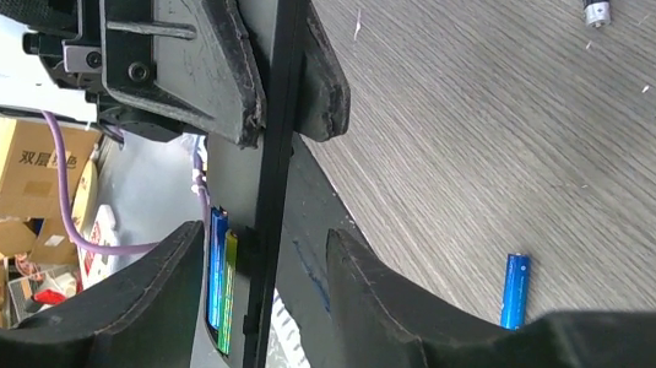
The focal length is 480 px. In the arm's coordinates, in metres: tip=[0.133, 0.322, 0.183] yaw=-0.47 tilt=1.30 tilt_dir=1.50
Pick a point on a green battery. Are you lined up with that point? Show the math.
Green battery: pixel (231, 243)
Spot straight below the gripper: (263, 234)
Offset right in the image ~ 0.000 m
Offset up in the image ~ -0.004 m
Image right, in the arm's axes = (cos(yaw), sin(yaw)) = (cos(-0.47), sin(-0.47)) = (0.892, -0.453)
Image up, in the arm's axes = (-sin(yaw), cos(yaw)) = (0.453, 0.892)
Move = offset right * image right + offset up * image up = 0.000 * (0.892, -0.453) + (-0.004) * (0.453, 0.892) = (-0.002, -0.004) m
New position = tip + move = (0.133, 0.322) + (-0.002, -0.004) = (0.131, 0.318) m
Distance to move = sqrt((-0.002)**2 + (-0.004)**2) = 0.004 m
Lined up (within 0.02 m)? 0.004 < 0.02, so yes
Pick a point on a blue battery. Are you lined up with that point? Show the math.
Blue battery: pixel (518, 268)
Spot straight below the gripper: (263, 234)
Offset right in the image ~ -0.004 m
Offset up in the image ~ -0.006 m
Image right, in the arm's axes = (cos(yaw), sin(yaw)) = (cos(-0.47), sin(-0.47)) = (0.892, -0.453)
Image up, in the arm's axes = (-sin(yaw), cos(yaw)) = (0.453, 0.892)
Move = offset right * image right + offset up * image up = -0.004 * (0.892, -0.453) + (-0.006) * (0.453, 0.892) = (-0.006, -0.004) m
New position = tip + move = (0.133, 0.322) + (-0.006, -0.004) = (0.127, 0.318) m
Distance to move = sqrt((-0.006)**2 + (-0.004)**2) = 0.007 m
Lined up (within 0.02 m)? 0.007 < 0.02, so yes
